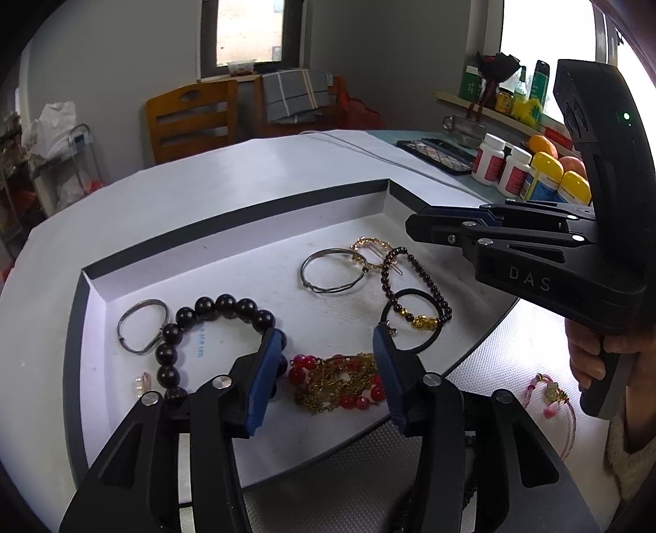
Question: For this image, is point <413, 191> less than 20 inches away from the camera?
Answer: Yep

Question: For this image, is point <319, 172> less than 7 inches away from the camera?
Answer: Nope

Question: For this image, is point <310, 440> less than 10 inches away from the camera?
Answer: Yep

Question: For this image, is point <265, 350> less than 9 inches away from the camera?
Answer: Yep

